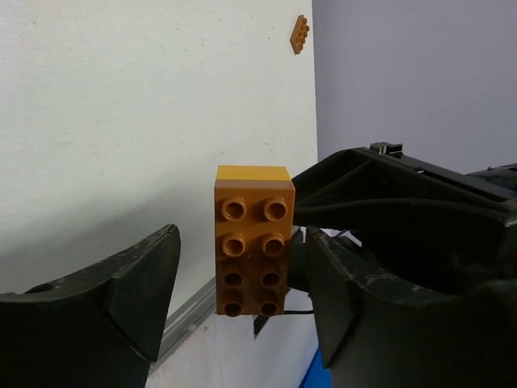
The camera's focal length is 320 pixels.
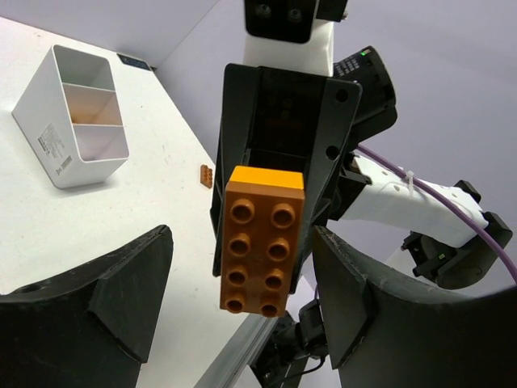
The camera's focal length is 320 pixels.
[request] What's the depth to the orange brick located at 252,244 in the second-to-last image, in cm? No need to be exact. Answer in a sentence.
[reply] It's about 13 cm away.
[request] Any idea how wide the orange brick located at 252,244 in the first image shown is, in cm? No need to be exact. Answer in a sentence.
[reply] It's about 3 cm across.
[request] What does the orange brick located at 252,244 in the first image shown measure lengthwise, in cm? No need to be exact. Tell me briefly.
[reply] About 7 cm, I think.
